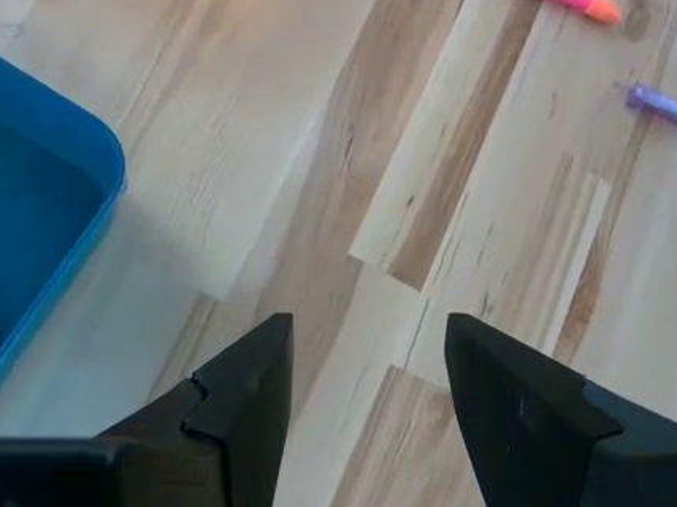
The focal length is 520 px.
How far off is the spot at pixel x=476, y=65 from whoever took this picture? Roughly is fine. 29 cm
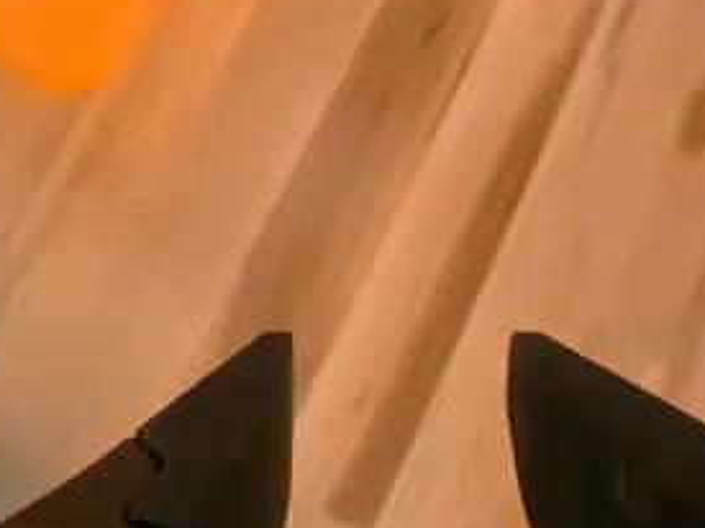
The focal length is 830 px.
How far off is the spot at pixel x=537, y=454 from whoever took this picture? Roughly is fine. 10 cm
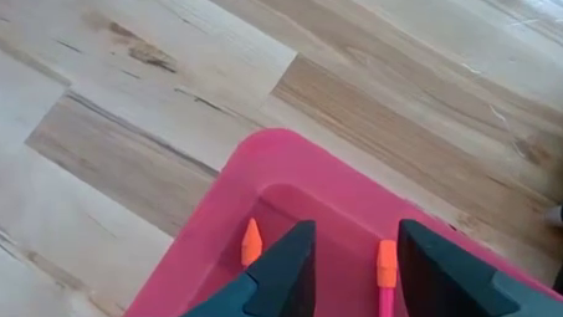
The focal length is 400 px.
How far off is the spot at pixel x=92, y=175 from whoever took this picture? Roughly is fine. 24 cm
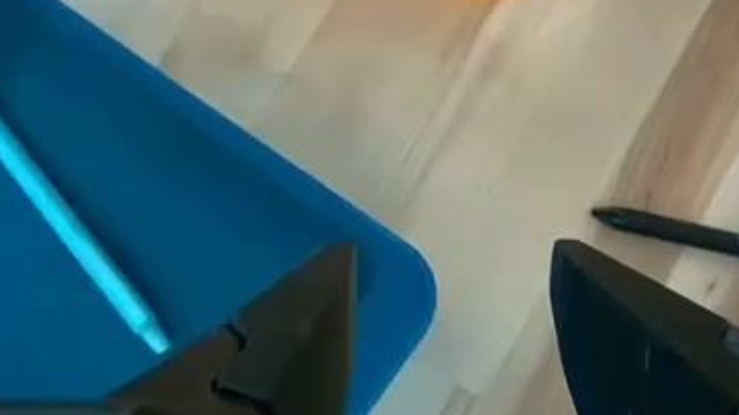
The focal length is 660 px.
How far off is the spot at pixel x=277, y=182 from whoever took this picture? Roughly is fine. 26 cm
